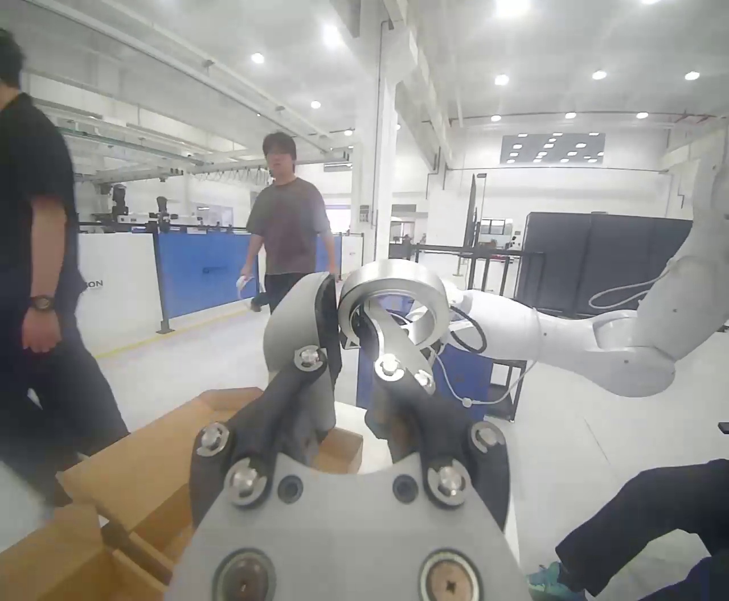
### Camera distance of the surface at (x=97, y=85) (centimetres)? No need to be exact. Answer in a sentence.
The distance from the camera to the surface at (x=97, y=85) is 329 centimetres.

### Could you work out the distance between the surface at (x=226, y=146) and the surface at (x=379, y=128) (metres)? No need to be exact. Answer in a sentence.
The vector from the surface at (x=226, y=146) to the surface at (x=379, y=128) has a length of 3.42 metres.

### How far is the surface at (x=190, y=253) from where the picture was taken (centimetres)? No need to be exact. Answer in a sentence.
The camera sees the surface at (x=190, y=253) at a depth of 311 centimetres.

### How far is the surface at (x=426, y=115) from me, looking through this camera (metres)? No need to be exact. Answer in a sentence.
Relative to the camera, the surface at (x=426, y=115) sits at a depth of 6.07 metres.

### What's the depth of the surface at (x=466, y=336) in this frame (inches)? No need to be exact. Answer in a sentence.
From where the picture was taken, the surface at (x=466, y=336) is about 17 inches away.

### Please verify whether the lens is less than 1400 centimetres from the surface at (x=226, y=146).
yes

